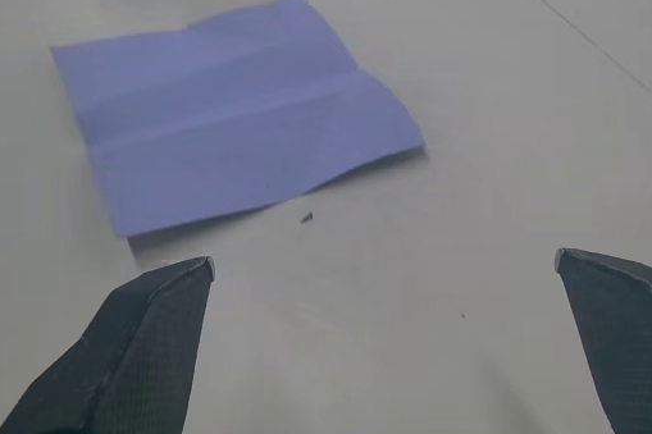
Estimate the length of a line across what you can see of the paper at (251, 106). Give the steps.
True span: about 14.2 cm
Edges: (87, 143), (375, 80)
Span in the image = sqrt((375 - 87)^2 + (143 - 80)^2) = 295 px
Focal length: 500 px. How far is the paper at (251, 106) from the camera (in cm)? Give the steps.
Depth = focal length * true span / span in the image = 500 * 14.2 / 295 = 24.1 cm
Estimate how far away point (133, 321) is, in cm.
6.8
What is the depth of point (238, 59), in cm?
26.1
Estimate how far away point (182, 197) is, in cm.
21.1
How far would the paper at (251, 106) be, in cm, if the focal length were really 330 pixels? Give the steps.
Depth = focal length * true span / span in the image = 330 * 14.2 / 295 = 15.9 cm
